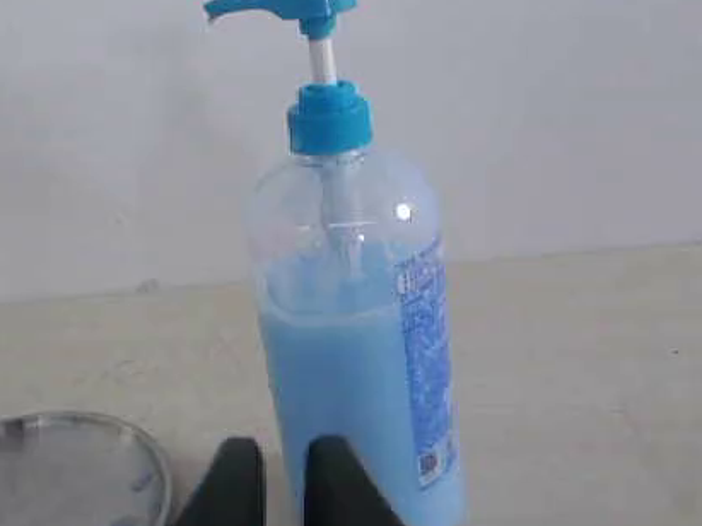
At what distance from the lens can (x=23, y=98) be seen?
2.218ft

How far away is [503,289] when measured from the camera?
0.672 meters

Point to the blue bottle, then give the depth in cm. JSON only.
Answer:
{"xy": [356, 246], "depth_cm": 34.5}

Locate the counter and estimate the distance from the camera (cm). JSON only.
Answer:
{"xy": [655, 443], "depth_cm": 47.6}

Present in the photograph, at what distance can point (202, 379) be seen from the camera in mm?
595

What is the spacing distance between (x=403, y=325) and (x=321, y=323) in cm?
3.5

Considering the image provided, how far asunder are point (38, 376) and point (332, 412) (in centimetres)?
34.8

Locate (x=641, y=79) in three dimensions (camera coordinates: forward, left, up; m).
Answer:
(0.648, -0.215, 0.136)

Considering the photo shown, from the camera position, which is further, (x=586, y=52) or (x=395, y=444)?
(x=586, y=52)

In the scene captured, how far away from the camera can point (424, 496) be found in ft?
1.315

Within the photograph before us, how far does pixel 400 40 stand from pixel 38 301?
0.402m

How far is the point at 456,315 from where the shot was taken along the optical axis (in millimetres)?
642

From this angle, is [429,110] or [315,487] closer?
[315,487]

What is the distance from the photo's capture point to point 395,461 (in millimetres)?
384

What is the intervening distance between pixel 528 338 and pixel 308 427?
0.266 metres

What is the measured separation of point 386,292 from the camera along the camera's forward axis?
34.9 cm

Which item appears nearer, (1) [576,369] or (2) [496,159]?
(1) [576,369]

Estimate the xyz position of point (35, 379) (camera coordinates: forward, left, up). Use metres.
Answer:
(0.626, 0.240, -0.089)

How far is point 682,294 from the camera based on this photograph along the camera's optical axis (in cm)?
63.2
